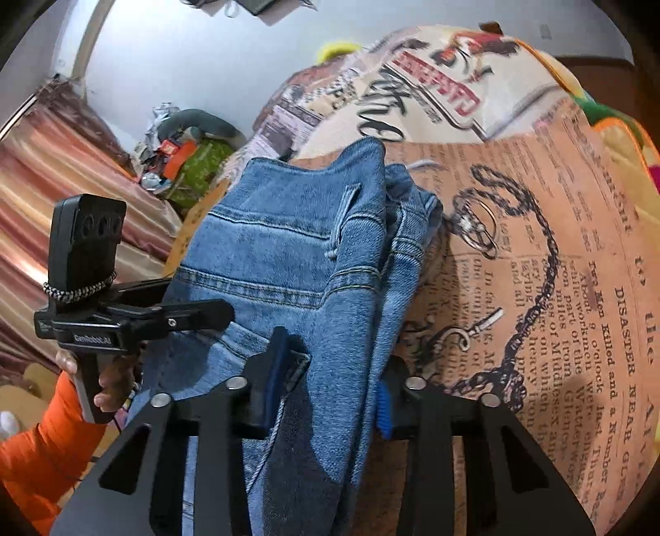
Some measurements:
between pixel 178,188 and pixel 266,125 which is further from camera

Pixel 178,188

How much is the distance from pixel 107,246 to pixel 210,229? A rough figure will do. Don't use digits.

One hundred two millimetres

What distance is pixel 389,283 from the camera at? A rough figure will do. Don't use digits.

One hundred nine millimetres

